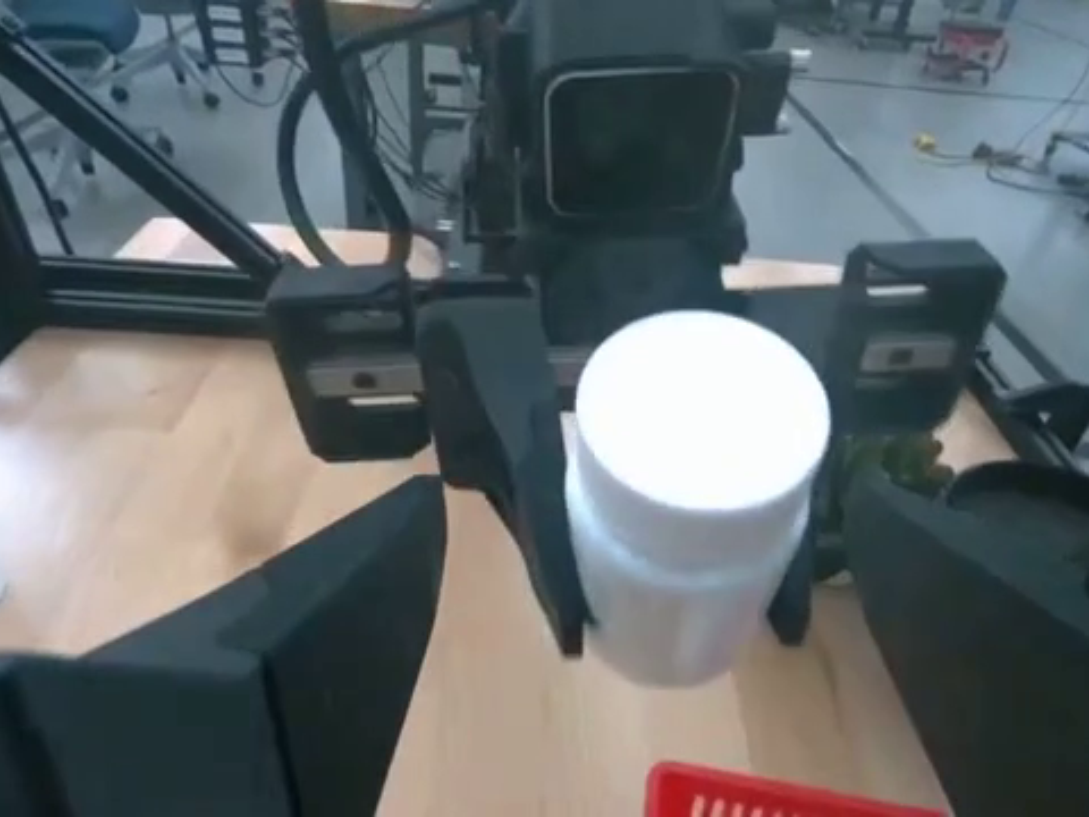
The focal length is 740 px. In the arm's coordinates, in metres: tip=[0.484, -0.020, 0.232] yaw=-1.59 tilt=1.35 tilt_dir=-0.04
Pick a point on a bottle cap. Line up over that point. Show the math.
Bottle cap: at (704, 420)
Spot straight below the gripper: (646, 532)
Gap right in the picture ≈ 0.006 m
Gap up in the picture ≈ 0.003 m
Picture right, in the arm's axes = (cos(yaw), sin(yaw)) = (cos(-1.59), sin(-1.59)) = (-0.019, -1.000)
Picture up, in the arm's axes = (-sin(yaw), cos(yaw)) = (1.000, -0.019)
Move = gap right × picture right + gap up × picture up = 0.006 × (-0.019, -1.000) + 0.003 × (1.000, -0.019) = (0.003, -0.006) m
New position = tip + move = (0.484, -0.020) + (0.003, -0.006) = (0.487, -0.026) m
Distance to move = √(0.003² + (-0.006)²) = 0.007 m
Already lined up (within 0.02 m)? 0.007 < 0.02, so yes
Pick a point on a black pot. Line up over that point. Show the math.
Black pot: at (1047, 502)
Spot straight below the gripper: (646, 532)
Gap right in the picture ≈ 0.230 m
Gap up in the picture ≈ 0.189 m
Picture right, in the arm's axes = (cos(yaw), sin(yaw)) = (cos(-1.59), sin(-1.59)) = (-0.019, -1.000)
Picture up, in the arm's axes = (-sin(yaw), cos(yaw)) = (1.000, -0.019)
Move = gap right × picture right + gap up × picture up = 0.230 × (-0.019, -1.000) + 0.189 × (1.000, -0.019) = (0.185, -0.234) m
New position = tip + move = (0.484, -0.020) + (0.185, -0.234) = (0.669, -0.254) m
Distance to move = √(0.185² + (-0.234)²) = 0.298 m
Already lined up (within 0.02 m)? 0.298 ≥ 0.02, so no
